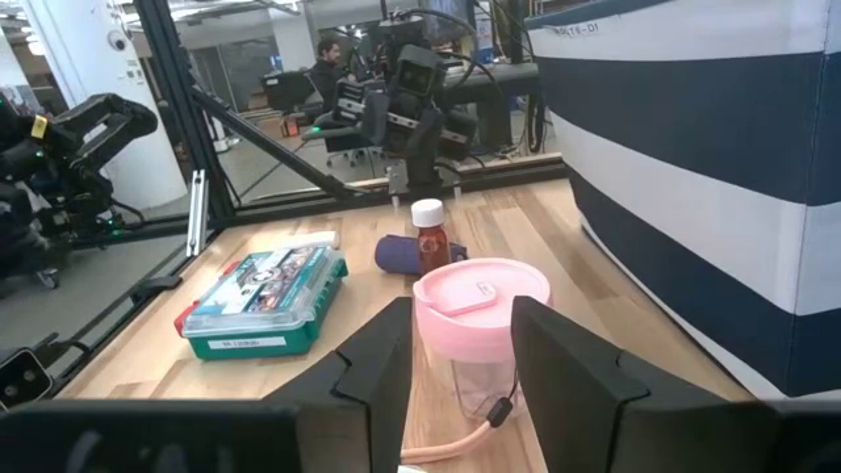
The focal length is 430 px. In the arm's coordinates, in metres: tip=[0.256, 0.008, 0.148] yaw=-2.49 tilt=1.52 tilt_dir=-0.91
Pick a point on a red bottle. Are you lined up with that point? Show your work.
Red bottle: at (427, 209)
Where the gripper would land, going straight down: below the image
Gap right in the image ~ -0.013 m
Gap up in the image ~ 0.279 m
Image right, in the arm's axes = (cos(yaw), sin(yaw)) = (cos(-2.49), sin(-2.49)) = (-0.795, -0.606)
Image up, in the arm's axes = (-sin(yaw), cos(yaw)) = (0.606, -0.795)
Move = gap right * image right + gap up * image up = -0.013 * (-0.795, -0.606) + 0.279 * (0.606, -0.795) = (0.179, -0.214) m
Target = tip + move = (0.256, 0.008) + (0.179, -0.214) = (0.435, -0.206) m
Length of the move = sqrt(0.179**2 + (-0.214)**2) = 0.279 m
Lined up (within 0.02 m)? 0.279 >= 0.02, so no
